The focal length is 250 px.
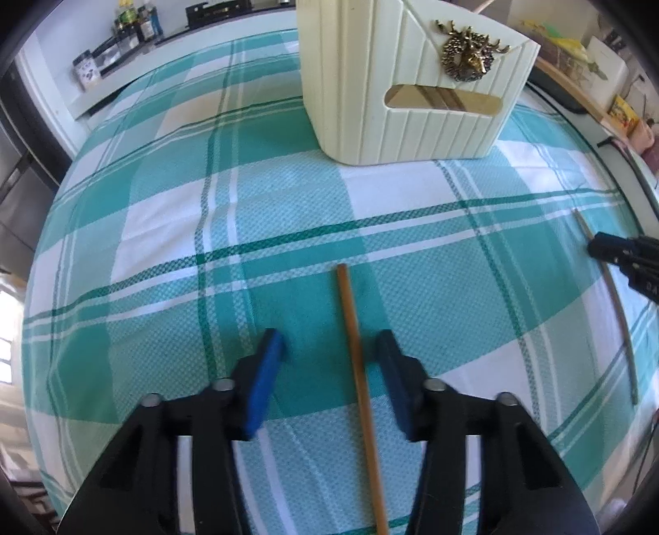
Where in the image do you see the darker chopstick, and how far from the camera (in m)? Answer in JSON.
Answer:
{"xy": [350, 312], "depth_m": 0.127}

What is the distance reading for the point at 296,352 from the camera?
0.121m

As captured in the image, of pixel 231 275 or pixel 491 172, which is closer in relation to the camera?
pixel 231 275

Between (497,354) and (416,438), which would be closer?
(416,438)

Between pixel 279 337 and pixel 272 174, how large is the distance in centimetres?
11.4

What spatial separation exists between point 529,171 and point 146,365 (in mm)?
349

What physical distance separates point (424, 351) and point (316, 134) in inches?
6.71

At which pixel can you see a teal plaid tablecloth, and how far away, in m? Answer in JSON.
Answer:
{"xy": [144, 230], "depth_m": 0.152}

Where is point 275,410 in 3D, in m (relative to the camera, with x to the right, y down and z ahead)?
(-0.025, 0.068, 0.109)

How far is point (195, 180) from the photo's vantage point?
0.554ft

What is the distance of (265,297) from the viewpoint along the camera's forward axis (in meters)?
0.133

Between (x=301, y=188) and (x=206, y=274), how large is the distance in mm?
82

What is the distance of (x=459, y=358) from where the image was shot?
0.386 feet

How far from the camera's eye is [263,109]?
20.7cm

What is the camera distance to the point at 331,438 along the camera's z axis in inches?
4.09

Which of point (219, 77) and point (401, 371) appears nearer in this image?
point (401, 371)

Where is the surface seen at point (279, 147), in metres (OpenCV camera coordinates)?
(-0.037, -0.098, 0.180)

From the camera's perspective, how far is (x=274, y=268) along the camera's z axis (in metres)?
0.139

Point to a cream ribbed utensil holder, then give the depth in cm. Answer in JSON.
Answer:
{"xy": [412, 103], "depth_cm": 12.4}

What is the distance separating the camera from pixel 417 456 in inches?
3.85
